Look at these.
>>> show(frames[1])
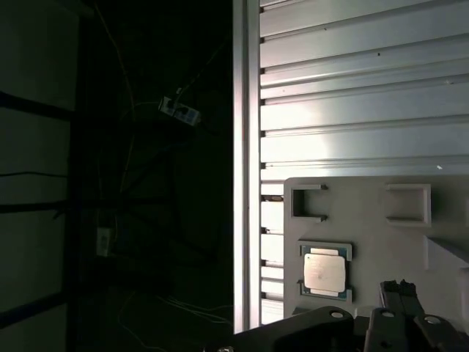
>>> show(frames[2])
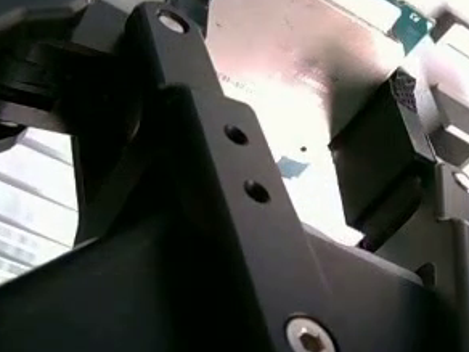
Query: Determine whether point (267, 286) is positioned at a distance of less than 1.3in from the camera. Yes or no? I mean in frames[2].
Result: no
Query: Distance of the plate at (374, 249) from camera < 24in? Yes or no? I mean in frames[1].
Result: yes
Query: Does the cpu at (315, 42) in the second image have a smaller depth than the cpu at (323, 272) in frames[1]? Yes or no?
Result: yes
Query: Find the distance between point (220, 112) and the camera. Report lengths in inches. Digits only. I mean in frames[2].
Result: 3.7
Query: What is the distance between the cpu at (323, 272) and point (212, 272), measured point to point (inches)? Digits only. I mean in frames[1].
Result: 44.8
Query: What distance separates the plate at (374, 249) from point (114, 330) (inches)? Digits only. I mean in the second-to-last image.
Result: 74.2
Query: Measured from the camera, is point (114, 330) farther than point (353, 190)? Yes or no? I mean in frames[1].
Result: yes
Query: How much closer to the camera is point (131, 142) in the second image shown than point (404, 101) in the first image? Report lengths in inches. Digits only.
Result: 7.1
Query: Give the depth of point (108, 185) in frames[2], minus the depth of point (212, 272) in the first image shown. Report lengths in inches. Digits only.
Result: -50.2
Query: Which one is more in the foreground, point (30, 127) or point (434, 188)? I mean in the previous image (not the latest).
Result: point (434, 188)
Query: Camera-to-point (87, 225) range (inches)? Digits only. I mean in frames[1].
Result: 75.5
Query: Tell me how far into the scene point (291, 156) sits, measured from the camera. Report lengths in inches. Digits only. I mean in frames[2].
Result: 6.7
